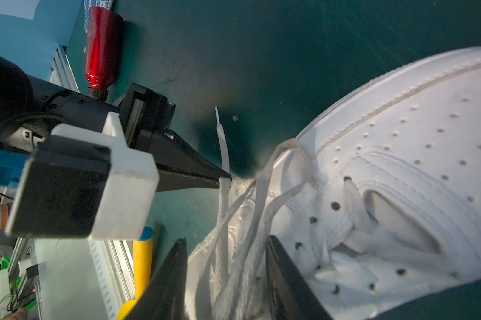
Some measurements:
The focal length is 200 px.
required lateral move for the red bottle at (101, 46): left
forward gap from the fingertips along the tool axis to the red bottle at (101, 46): 28.7cm
